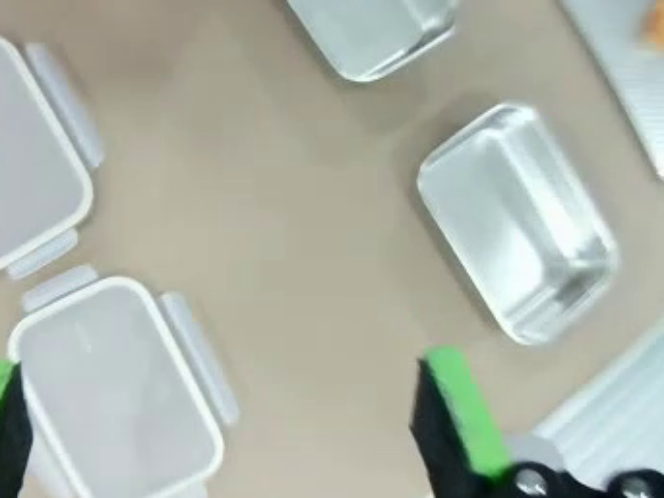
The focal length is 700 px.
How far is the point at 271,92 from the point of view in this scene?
1.940ft

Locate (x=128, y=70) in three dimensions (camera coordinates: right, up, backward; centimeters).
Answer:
(-17.1, 15.1, -56.5)

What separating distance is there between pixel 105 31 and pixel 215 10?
9.9 centimetres

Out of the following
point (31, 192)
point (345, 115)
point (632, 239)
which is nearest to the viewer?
point (31, 192)

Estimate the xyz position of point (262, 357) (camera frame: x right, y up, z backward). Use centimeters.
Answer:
(-5.7, -9.1, -58.4)

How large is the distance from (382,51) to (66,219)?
312mm

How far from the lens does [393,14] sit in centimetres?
61.6

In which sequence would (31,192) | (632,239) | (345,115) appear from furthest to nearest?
(632,239)
(345,115)
(31,192)

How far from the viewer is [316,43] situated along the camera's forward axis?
544 mm

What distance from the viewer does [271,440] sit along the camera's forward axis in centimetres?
58.4

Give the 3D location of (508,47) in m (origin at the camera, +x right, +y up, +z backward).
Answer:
(0.173, 0.188, -0.643)

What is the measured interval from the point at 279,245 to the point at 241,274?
0.041m

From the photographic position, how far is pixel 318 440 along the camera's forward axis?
0.593 m

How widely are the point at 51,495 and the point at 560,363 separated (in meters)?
0.474

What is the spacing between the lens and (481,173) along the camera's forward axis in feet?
2.060

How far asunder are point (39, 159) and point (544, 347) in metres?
0.484

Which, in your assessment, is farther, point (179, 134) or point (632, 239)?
point (632, 239)

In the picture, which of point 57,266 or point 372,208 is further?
point 372,208

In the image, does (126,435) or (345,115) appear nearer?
(126,435)

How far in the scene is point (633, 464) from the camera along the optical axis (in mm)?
817

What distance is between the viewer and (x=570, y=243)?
0.626 meters

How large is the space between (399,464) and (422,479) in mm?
28

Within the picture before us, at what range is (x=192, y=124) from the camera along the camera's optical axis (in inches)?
22.67
